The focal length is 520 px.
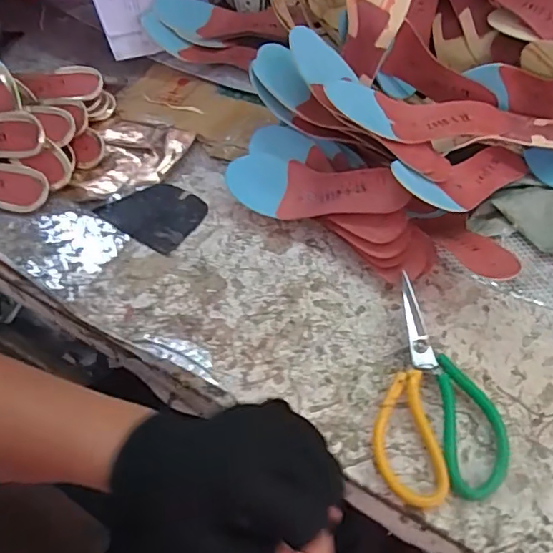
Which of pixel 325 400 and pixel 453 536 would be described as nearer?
pixel 453 536

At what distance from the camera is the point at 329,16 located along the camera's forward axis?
62.3 centimetres

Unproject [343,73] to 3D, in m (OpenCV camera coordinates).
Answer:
(0.079, -0.235, 0.574)

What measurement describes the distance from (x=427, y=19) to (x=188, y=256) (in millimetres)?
411

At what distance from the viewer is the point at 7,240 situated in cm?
60.9

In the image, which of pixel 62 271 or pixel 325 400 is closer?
pixel 325 400

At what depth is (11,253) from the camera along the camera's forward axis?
598mm

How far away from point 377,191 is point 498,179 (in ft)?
0.48

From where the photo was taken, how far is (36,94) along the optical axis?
0.73 meters

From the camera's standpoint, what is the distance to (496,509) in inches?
14.79

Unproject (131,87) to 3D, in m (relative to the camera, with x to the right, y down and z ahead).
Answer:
(-0.193, -0.265, 0.742)

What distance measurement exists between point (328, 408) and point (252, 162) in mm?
273

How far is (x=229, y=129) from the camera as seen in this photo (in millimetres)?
663

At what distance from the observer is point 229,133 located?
0.66 metres

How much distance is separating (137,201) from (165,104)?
17.6 cm

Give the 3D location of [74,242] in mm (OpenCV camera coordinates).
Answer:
(-210, -41, 603)

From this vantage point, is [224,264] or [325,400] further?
[224,264]

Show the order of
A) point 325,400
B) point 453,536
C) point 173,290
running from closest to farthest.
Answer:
1. point 453,536
2. point 325,400
3. point 173,290

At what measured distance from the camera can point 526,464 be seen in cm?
38.9

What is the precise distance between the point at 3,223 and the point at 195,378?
12.13 inches

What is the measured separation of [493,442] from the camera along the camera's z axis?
40.3 centimetres

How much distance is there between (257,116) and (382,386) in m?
0.40

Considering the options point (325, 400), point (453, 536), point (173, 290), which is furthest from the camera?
point (173, 290)
